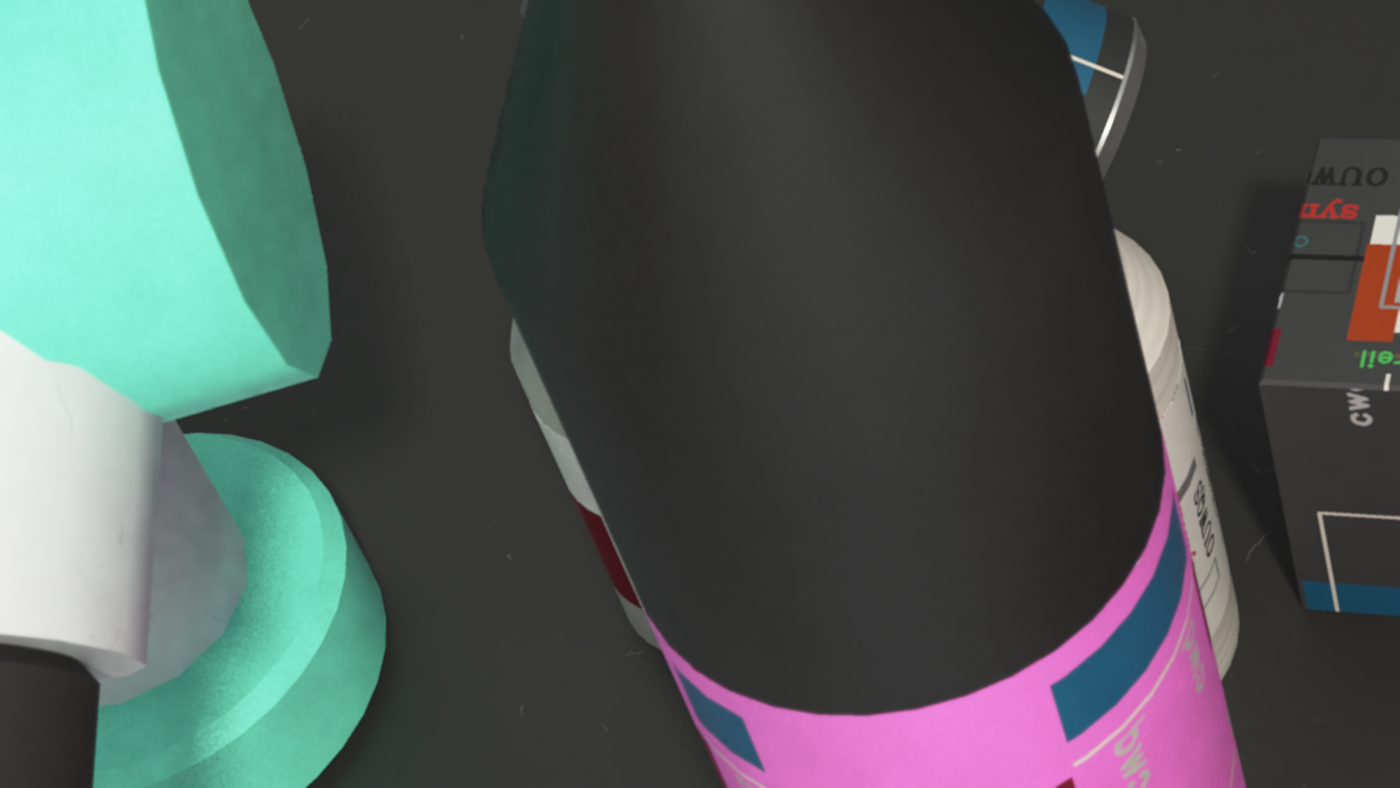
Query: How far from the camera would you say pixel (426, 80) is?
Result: approx. 843mm
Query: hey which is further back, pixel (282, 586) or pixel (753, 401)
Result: pixel (282, 586)
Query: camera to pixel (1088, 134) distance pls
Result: approx. 426mm
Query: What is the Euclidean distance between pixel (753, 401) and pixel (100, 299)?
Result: approx. 97mm
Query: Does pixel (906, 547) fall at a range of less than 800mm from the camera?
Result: yep
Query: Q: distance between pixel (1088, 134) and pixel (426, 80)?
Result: approx. 440mm
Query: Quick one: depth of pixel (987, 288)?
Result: approx. 404mm
